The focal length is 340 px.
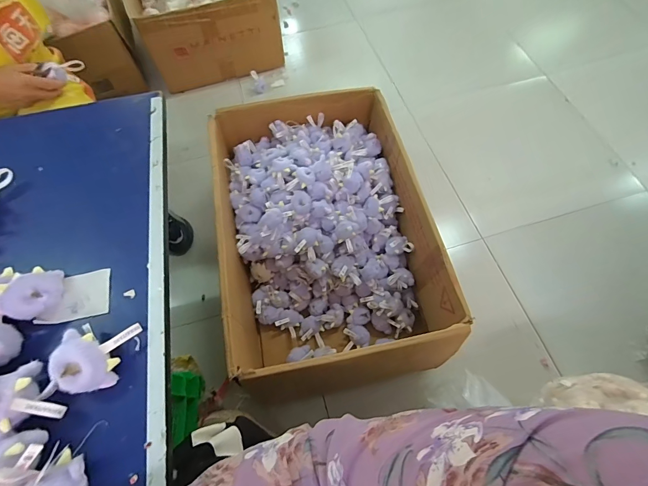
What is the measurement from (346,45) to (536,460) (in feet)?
5.356

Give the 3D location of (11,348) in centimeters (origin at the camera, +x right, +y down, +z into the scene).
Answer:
(-35.2, 11.9, 39.2)

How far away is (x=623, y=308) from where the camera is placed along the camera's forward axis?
37.38 inches

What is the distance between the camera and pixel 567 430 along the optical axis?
18.1 cm

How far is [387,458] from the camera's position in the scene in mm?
265

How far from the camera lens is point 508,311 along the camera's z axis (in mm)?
956

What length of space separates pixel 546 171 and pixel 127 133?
4.798 ft

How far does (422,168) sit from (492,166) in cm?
60.4

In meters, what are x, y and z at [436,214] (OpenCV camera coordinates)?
(0.391, -0.100, 1.184)

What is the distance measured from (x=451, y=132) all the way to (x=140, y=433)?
5.685 feet

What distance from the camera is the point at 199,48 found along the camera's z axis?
4.081 ft

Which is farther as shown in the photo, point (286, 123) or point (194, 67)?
point (194, 67)

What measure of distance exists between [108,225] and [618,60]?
178.4 centimetres

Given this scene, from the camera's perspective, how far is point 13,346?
0.395m

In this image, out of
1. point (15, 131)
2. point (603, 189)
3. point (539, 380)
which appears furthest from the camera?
point (603, 189)

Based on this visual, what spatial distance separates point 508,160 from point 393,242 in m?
0.962

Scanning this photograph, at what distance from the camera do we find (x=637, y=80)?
1236mm

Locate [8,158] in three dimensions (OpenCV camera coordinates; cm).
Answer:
(-48.8, -13.1, 53.9)

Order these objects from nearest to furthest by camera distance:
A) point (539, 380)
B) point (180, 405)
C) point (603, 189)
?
point (180, 405) < point (539, 380) < point (603, 189)

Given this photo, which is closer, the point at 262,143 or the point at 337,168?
the point at 337,168

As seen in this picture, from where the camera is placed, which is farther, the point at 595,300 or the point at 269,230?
the point at 595,300

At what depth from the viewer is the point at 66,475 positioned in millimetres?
324

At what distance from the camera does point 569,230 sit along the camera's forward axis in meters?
1.083
